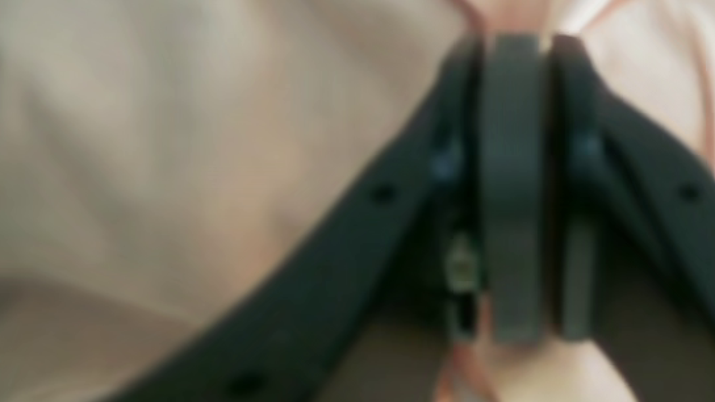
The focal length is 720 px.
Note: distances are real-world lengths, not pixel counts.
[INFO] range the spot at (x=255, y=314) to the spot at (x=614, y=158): 5 centimeters
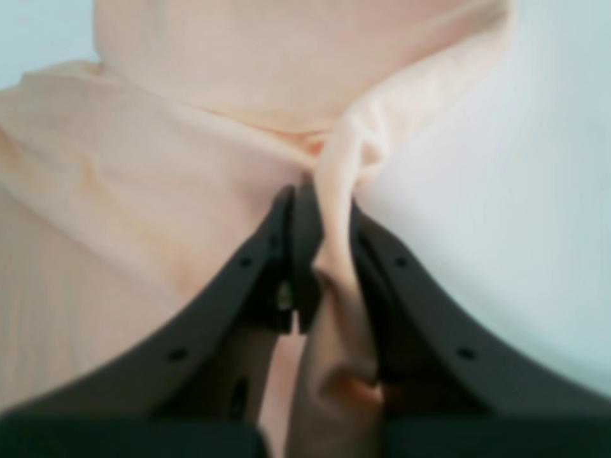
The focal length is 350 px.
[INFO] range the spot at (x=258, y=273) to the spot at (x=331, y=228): 3 centimeters
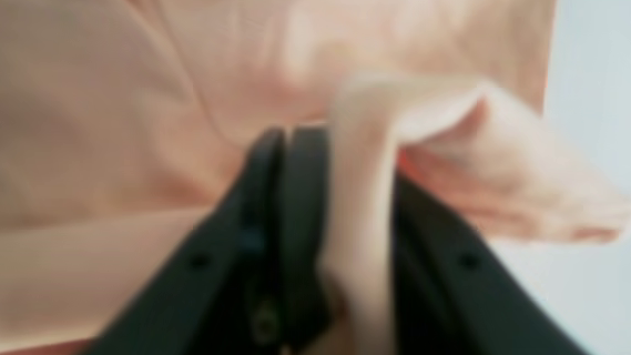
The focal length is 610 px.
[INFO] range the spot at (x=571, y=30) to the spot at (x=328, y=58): 10 centimeters
